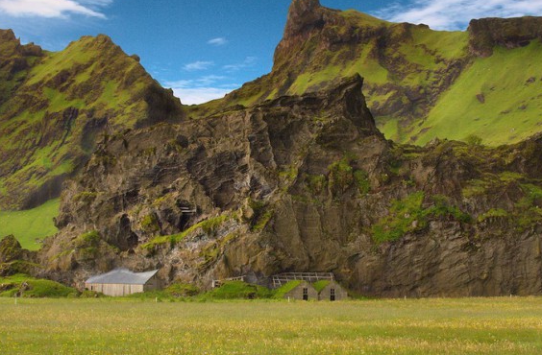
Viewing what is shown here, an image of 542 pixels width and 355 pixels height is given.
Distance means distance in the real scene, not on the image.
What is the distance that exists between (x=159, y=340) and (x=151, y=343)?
1301 mm

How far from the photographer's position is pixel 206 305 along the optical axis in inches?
2849

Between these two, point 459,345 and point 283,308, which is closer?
point 459,345

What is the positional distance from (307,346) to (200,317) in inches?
909

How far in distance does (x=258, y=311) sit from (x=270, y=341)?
27316mm

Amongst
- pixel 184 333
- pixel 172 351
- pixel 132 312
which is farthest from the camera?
pixel 132 312

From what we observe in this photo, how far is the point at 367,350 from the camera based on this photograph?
28.4 m

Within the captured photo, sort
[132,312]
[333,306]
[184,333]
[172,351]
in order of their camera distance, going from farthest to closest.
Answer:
[333,306], [132,312], [184,333], [172,351]

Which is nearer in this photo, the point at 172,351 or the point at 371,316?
the point at 172,351

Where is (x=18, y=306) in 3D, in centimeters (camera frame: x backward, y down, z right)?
(-6724, 1424, -2776)

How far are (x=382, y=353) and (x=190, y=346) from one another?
30.9ft

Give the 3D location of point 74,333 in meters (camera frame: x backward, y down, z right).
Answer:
(-36.55, 9.37, -11.77)

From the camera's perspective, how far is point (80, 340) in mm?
32904

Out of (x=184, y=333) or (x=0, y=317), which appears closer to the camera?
(x=184, y=333)

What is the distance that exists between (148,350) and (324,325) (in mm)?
16121

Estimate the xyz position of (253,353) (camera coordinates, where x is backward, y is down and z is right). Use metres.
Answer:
(-27.49, 7.97, -0.80)

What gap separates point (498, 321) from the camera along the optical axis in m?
43.9

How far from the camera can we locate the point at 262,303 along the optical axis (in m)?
77.1

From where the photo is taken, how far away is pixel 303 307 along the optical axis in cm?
6665

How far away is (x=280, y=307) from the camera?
2622 inches

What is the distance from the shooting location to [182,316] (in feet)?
172

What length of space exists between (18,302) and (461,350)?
6386cm

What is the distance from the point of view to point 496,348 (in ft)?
94.1
